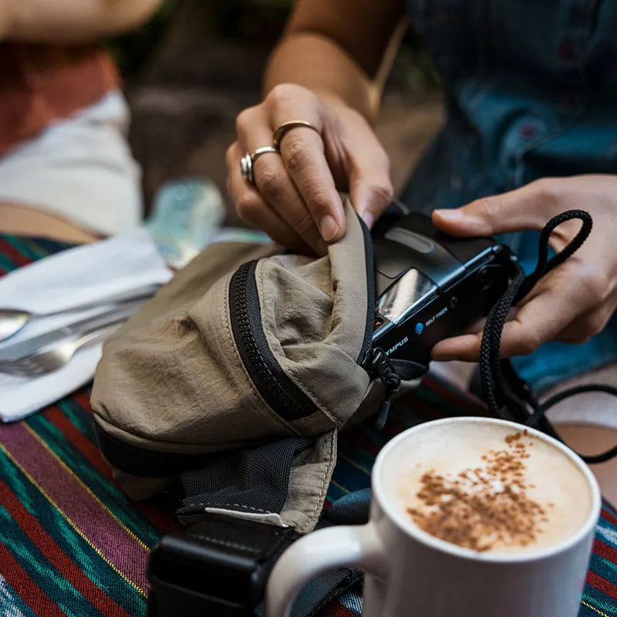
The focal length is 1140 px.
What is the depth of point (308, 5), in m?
0.752
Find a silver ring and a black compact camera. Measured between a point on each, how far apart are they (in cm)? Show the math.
Silver ring: at (251, 161), depth ≈ 57.4 cm
Black compact camera: at (433, 284), depth ≈ 51.3 cm
Gap across the image ≈ 10.6 cm
Depth gap = 57.4 − 51.3 = 6.1 cm
Distance = √(gap across the image² + depth gap²) = √(10.6² + 6.1²) = 12.2 cm
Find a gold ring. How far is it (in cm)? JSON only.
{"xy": [289, 127], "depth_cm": 56.6}
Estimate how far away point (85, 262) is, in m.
0.646
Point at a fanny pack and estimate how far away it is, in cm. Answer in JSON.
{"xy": [247, 378], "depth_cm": 46.5}
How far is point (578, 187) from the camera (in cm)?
56.5
